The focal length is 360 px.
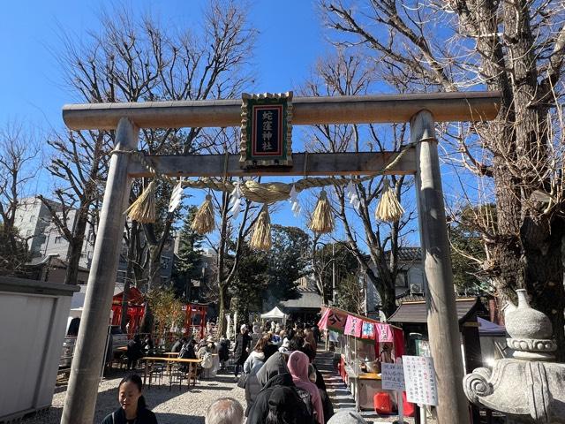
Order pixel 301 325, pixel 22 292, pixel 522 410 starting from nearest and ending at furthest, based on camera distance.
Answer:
pixel 522 410 < pixel 22 292 < pixel 301 325

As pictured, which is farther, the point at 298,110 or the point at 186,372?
the point at 186,372

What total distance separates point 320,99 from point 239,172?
146 cm

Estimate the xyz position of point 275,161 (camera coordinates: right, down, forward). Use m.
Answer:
(-0.09, -0.66, 4.64)

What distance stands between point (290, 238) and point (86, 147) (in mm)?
25997

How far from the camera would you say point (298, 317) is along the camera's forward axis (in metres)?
39.5

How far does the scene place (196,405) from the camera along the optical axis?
28.2 ft

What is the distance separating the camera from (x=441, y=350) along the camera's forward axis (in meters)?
3.75

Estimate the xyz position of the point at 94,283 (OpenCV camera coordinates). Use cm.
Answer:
(-230, 87, 439)

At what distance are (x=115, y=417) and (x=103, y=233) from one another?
7.59 ft

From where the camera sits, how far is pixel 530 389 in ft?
7.47

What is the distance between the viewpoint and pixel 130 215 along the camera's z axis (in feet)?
15.4

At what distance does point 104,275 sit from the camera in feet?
14.5

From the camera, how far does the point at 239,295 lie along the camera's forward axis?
98.5 feet

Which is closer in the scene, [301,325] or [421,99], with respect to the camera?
[421,99]

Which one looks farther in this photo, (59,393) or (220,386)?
(220,386)

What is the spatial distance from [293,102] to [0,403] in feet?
22.6

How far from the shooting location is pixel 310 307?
120ft

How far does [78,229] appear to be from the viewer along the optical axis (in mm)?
15016

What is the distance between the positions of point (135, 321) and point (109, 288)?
17.3 meters

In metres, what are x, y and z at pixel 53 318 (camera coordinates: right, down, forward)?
(-4.69, 2.18, 7.34)

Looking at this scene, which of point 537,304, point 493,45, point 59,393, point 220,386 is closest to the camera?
point 537,304

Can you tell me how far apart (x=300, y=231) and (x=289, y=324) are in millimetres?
12026
